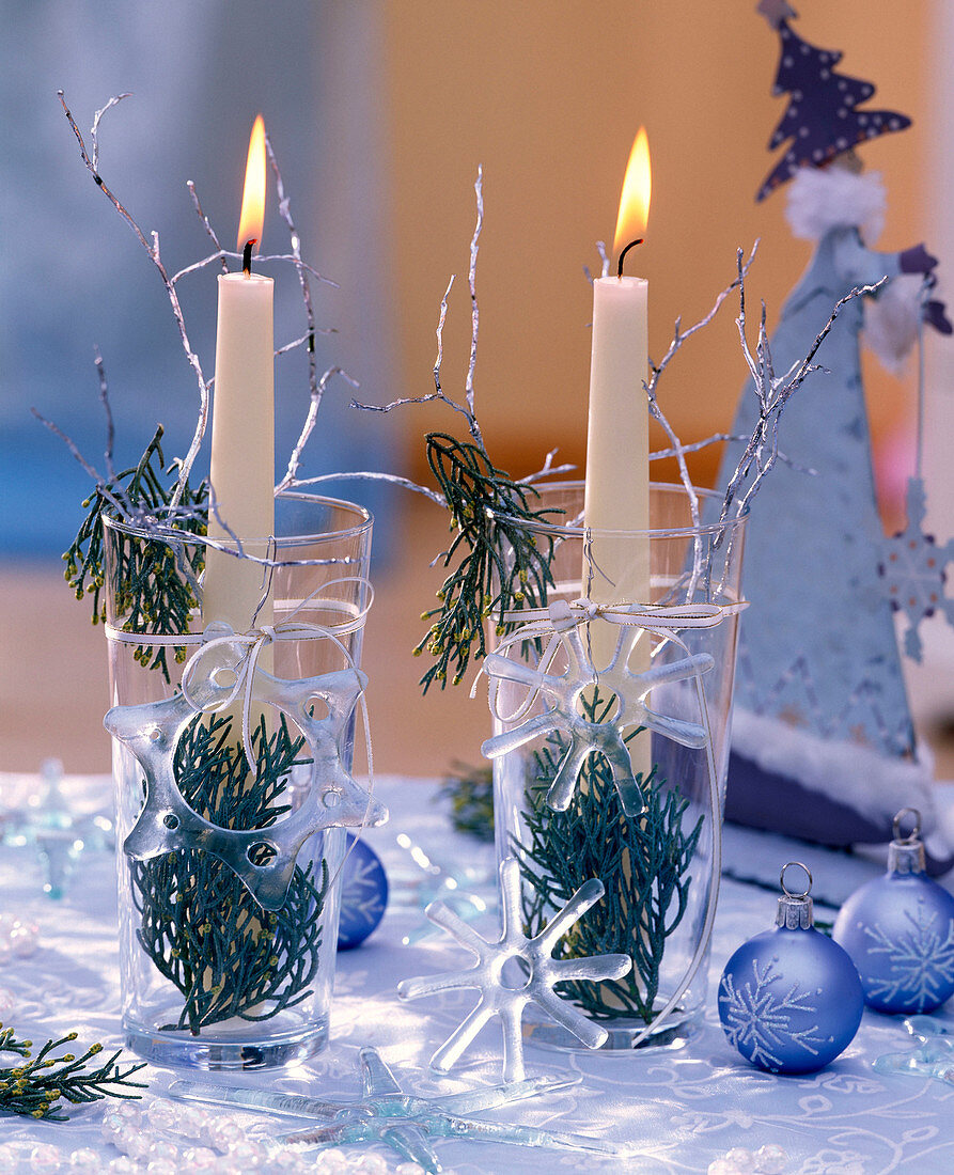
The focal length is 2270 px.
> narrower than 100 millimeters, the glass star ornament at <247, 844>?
yes
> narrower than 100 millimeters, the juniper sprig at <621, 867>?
yes
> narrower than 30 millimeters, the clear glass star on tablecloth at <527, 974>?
no
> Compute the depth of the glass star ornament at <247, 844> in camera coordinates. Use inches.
23.2 inches
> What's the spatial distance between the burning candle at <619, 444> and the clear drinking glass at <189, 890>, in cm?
16.8 centimeters
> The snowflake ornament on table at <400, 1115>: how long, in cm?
11.8 centimeters
